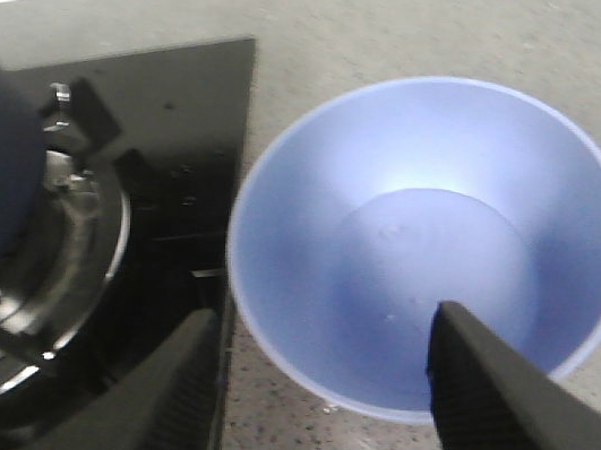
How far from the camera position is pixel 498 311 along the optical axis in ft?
0.810

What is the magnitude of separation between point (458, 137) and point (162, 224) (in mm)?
173

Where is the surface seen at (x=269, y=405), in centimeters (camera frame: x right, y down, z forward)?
(-1.4, 8.3, 26.3)

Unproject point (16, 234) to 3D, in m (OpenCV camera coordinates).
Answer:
(-0.129, 0.004, 0.261)

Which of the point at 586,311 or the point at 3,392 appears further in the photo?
the point at 3,392

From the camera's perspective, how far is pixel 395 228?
0.283 metres

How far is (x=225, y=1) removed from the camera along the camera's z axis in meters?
0.441

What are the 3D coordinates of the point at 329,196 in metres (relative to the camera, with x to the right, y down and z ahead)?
(0.015, -0.015, 0.282)

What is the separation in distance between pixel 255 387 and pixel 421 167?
0.443ft

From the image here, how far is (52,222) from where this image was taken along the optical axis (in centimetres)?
31.9

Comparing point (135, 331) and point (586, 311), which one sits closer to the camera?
point (586, 311)

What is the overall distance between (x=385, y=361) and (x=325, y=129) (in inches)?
4.35

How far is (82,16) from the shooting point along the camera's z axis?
47.5 centimetres

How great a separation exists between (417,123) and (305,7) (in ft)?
0.651

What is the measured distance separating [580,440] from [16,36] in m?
0.529

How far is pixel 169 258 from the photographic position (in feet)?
1.024

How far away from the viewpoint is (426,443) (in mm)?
239

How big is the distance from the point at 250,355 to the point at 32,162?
0.454 feet

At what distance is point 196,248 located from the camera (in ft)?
1.023

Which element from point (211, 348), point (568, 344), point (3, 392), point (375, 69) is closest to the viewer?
point (211, 348)

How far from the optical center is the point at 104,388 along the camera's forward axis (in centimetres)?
28.1

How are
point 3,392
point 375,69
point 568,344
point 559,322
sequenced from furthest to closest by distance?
point 375,69 → point 3,392 → point 559,322 → point 568,344

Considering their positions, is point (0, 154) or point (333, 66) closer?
point (0, 154)
